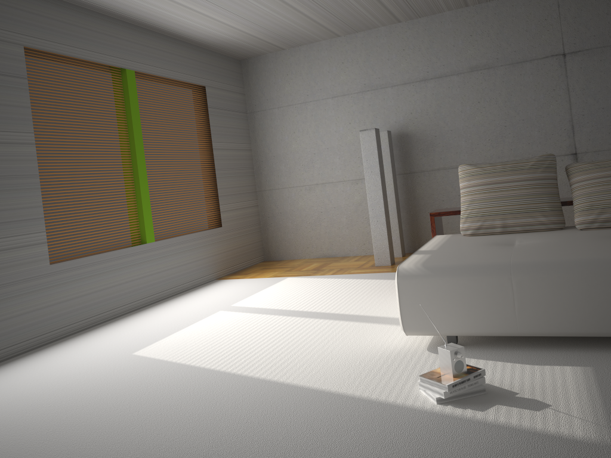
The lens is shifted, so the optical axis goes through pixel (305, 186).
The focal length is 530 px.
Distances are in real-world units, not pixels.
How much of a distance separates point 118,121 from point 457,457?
5.00m

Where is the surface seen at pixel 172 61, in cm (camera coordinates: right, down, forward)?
(-166, -156, 656)

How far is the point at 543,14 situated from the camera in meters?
6.48

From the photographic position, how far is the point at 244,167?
312 inches

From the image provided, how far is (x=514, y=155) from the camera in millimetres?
6692

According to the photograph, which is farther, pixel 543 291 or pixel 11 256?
pixel 11 256

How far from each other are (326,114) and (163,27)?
2575 mm

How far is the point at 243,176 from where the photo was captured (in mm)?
7854

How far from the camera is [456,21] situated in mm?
6887

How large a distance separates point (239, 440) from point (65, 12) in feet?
14.5

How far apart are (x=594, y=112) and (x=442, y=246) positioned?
11.9 ft

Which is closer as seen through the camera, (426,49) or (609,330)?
(609,330)

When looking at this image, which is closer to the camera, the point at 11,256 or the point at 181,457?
the point at 181,457

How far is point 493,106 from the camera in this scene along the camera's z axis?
6761 mm

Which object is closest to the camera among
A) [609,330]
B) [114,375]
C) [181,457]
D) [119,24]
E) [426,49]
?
[181,457]

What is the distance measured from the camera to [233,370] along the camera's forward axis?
329cm

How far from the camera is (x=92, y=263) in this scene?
199 inches

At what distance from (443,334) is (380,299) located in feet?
5.02

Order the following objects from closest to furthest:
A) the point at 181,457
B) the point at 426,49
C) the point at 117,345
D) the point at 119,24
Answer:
the point at 181,457, the point at 117,345, the point at 119,24, the point at 426,49

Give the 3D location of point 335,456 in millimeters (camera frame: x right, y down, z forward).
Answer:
(119, 1085, 2121)

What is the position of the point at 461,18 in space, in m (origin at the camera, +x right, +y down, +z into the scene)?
(2.03, -2.19, 6.86)

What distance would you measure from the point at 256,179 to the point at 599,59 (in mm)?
4856

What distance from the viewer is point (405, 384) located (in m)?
2.75
